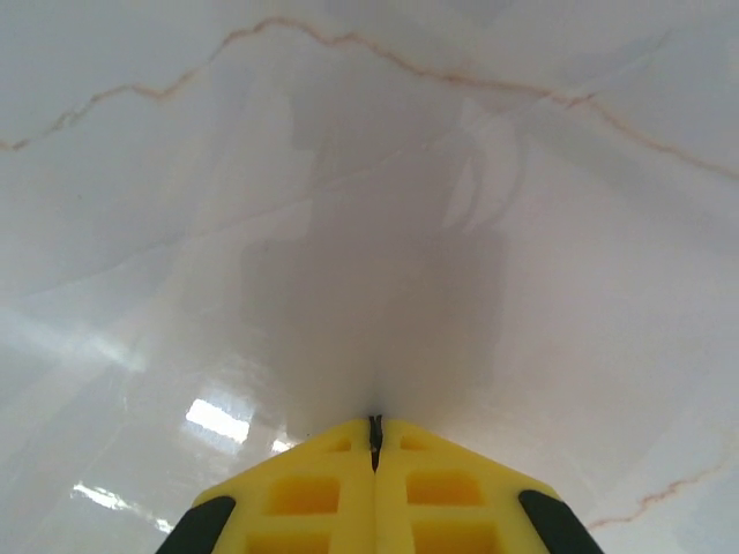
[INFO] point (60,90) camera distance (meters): 0.08
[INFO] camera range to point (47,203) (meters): 0.08
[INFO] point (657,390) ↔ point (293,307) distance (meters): 0.08
